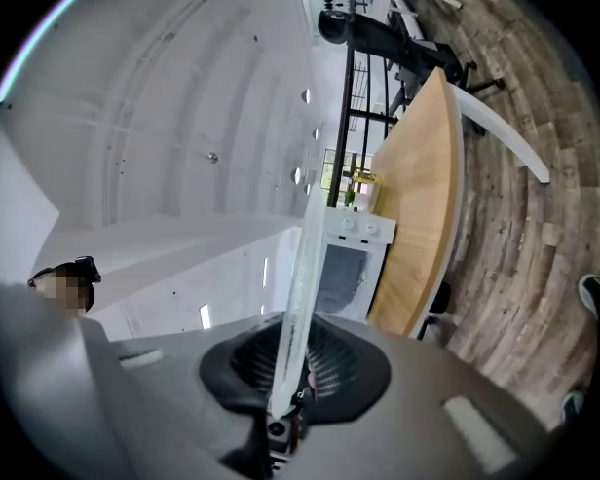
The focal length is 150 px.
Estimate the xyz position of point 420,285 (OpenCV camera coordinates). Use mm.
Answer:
(274, 104, 274)

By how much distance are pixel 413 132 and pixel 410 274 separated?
44.8 cm

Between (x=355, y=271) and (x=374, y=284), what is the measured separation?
8.7cm

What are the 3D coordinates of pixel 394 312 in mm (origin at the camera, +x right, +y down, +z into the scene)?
(267, 202, 348)

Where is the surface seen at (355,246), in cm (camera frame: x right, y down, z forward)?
(19.1, 2.4, 49.2)

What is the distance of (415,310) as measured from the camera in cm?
26.8

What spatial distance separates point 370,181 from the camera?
0.679m

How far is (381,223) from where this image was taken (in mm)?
433

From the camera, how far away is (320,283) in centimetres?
53.9

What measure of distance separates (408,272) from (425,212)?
0.159 metres

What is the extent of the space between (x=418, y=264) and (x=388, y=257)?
178 millimetres

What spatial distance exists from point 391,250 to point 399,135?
1.509 ft

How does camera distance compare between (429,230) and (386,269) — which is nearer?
(429,230)

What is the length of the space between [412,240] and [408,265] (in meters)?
0.069

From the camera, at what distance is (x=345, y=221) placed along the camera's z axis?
0.448 meters

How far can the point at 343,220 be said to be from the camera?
0.451 meters

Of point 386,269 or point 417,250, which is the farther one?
point 386,269

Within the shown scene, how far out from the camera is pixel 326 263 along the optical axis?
0.525 m

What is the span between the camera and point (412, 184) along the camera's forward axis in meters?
0.367

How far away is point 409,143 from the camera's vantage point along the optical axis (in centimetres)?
37.9
